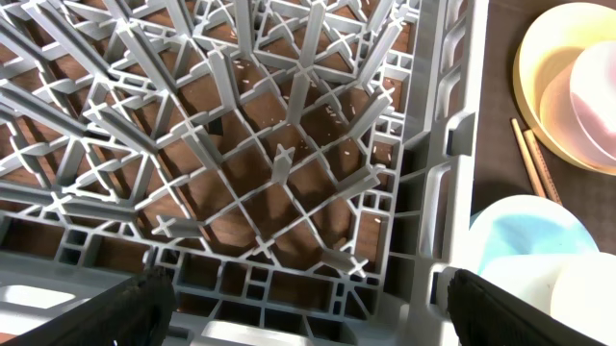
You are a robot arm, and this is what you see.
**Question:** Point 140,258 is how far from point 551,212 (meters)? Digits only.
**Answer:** 0.318

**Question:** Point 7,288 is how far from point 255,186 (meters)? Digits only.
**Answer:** 0.158

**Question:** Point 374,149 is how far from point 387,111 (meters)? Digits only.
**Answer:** 0.035

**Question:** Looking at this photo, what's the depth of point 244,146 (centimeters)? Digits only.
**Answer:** 25.6

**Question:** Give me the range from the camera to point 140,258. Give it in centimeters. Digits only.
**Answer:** 23.9

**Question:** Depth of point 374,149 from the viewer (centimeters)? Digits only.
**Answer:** 28.0

